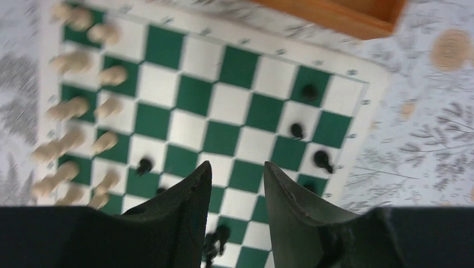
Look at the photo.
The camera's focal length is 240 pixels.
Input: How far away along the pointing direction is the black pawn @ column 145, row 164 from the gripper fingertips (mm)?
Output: 57
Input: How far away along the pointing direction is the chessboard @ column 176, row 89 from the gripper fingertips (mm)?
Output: 106
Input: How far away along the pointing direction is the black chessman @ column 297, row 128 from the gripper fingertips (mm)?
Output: 85
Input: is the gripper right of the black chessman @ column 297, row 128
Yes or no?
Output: no
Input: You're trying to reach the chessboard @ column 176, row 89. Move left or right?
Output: left
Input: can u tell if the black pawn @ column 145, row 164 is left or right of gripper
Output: left
